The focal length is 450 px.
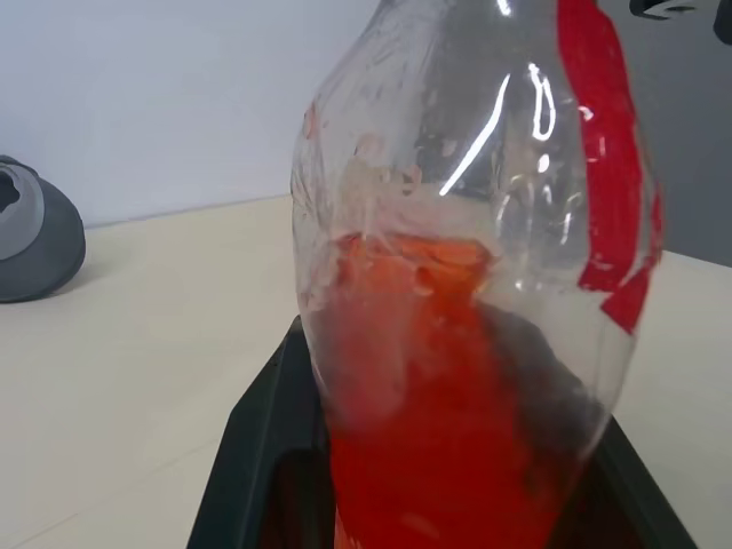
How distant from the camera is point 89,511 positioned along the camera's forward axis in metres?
0.204

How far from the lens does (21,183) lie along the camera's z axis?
0.362 m

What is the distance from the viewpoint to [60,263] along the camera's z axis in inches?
14.79

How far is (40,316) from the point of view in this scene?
0.347 metres

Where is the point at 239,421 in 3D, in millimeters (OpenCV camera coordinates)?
(-18, 21, 64)

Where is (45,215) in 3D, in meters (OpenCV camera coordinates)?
(-0.261, -0.051, 0.364)

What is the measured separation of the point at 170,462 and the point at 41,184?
0.923ft

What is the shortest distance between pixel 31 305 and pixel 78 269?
0.048 metres

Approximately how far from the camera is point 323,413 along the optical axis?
0.065 metres

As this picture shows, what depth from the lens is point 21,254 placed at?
1.168 ft

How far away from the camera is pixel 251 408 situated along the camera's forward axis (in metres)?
0.066

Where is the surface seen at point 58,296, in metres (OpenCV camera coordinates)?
(-0.257, 0.016, 0.376)

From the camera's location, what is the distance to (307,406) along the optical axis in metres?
0.065

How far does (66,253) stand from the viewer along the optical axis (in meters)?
0.379
